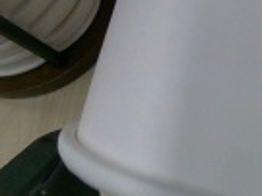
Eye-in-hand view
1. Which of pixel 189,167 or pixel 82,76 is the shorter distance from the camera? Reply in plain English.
Of pixel 189,167 and pixel 82,76, the camera is closer to pixel 189,167.
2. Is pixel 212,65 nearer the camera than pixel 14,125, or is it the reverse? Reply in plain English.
For pixel 212,65 versus pixel 14,125, closer to the camera is pixel 212,65.
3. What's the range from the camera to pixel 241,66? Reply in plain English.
Along the camera's viewing axis, pixel 241,66 is 0.059 m out.
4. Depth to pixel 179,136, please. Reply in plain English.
The distance between the camera and pixel 179,136 comes out to 0.061 m.
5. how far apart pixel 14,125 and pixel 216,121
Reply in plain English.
Taking depth into account, pixel 14,125 and pixel 216,121 are 0.183 m apart.
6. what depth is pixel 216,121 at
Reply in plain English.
The depth of pixel 216,121 is 0.059 m.
